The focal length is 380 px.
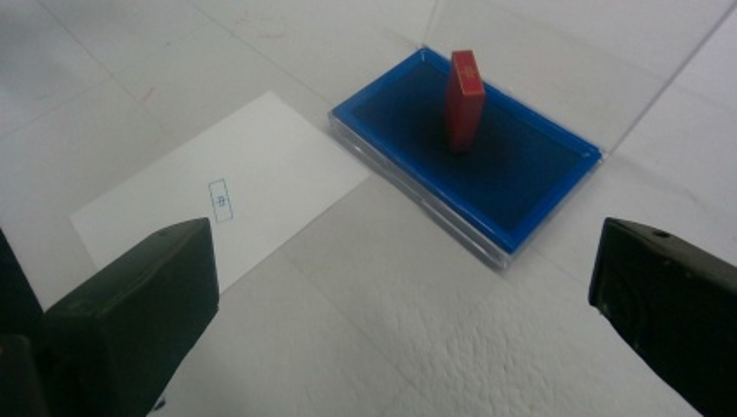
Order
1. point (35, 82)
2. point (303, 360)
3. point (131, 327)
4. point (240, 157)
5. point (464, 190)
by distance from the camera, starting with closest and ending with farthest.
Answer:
1. point (131, 327)
2. point (303, 360)
3. point (464, 190)
4. point (240, 157)
5. point (35, 82)

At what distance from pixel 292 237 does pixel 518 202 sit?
12.1 centimetres

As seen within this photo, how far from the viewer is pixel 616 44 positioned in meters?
0.272

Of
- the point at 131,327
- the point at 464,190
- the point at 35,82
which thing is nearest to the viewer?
the point at 131,327

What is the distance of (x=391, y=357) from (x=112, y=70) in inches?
11.69

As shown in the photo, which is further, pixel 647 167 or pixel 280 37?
pixel 280 37

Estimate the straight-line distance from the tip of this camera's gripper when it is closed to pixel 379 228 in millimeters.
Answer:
95

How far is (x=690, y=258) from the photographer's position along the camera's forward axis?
69mm

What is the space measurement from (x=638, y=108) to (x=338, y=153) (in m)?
0.195

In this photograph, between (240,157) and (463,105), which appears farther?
(240,157)

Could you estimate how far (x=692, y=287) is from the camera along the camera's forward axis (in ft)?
0.213

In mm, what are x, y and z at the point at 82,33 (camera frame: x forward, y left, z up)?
(316, 241, 147)

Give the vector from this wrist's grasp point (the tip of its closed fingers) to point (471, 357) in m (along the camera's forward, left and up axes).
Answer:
(0.059, -0.038, -0.061)

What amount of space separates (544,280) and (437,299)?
0.179 ft

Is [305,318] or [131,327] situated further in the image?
[305,318]

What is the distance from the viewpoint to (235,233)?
212 mm

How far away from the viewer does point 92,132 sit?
0.849ft

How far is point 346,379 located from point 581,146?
0.172m

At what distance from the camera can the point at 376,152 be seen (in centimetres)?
21.8

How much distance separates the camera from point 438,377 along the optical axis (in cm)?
16.7

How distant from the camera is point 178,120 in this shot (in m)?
0.260

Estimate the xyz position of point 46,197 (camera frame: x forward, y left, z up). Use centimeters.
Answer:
(23.3, 20.0, 0.7)

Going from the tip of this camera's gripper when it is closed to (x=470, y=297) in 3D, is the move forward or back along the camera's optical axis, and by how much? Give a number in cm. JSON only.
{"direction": "forward", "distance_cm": 7.2}

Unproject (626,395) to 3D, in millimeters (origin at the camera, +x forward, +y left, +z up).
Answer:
(160, -110, -80)

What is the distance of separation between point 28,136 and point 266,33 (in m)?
0.183

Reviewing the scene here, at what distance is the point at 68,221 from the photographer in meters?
0.223

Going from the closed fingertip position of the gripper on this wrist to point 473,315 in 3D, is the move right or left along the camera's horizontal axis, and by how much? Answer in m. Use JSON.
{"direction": "right", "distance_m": 0.042}
